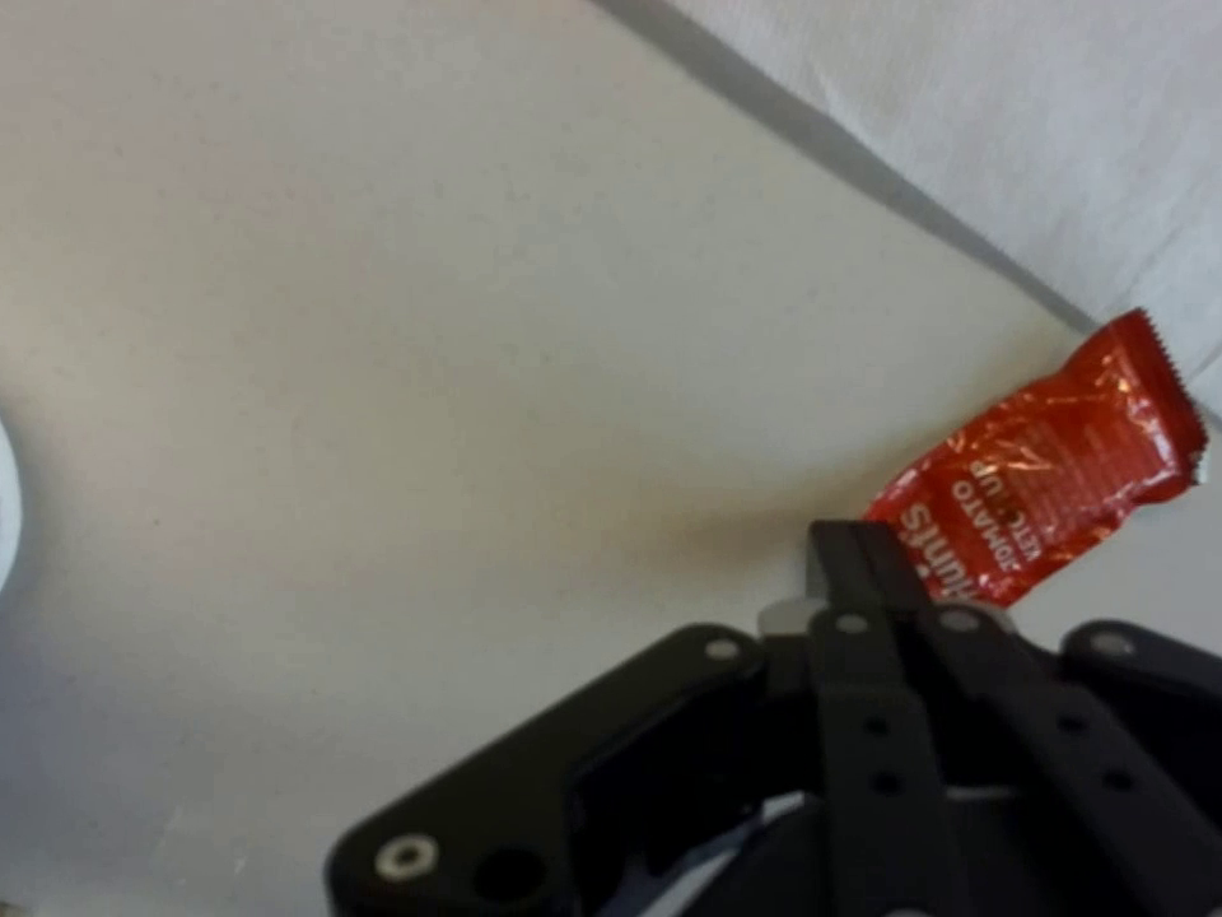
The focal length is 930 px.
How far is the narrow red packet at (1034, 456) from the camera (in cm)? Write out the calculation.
Actual size ≈ 3.2 cm
Edge pixels: (997, 403), (1095, 543)
Apparent size = √((1095 − 997)² + (543 − 403)²) = 171 px
Distance from the camera = focal length × actual size ÷ apparent size = 930 × 3.2 ÷ 171 = 17.4 cm
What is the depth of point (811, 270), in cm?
16.0
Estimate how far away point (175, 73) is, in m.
0.136
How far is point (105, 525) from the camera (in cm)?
15.5
